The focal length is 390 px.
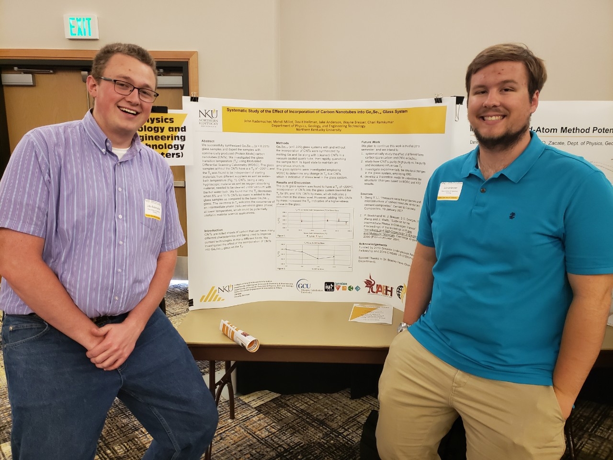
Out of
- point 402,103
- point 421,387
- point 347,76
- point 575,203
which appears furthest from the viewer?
point 347,76

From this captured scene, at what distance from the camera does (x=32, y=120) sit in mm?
3500

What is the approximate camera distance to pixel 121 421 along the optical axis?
2.02 metres

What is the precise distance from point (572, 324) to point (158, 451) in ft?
4.42

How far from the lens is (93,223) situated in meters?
1.19

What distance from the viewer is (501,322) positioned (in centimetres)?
113

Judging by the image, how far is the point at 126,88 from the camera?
1.27m

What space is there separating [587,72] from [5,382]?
4.62 metres

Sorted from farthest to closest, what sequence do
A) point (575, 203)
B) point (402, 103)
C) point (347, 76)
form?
point (347, 76) → point (402, 103) → point (575, 203)

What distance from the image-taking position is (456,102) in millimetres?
1612

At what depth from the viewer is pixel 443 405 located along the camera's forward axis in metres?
1.24

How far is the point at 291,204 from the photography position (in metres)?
1.78

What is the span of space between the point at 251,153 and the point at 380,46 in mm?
2077

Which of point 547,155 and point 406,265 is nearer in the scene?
point 547,155

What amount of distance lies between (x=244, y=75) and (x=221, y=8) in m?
0.54

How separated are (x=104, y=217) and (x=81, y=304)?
273 mm

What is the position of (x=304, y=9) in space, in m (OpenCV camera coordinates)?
(-0.02, -1.84, 3.25)

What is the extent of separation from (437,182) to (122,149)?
3.64ft

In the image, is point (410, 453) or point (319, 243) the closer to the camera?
point (410, 453)

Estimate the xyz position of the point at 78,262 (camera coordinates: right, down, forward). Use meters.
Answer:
(-0.68, 0.10, 1.17)

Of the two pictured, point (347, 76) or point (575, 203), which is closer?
point (575, 203)

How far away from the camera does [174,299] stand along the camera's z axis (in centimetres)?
369

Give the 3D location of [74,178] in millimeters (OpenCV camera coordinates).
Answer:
(-704, -156, 1179)
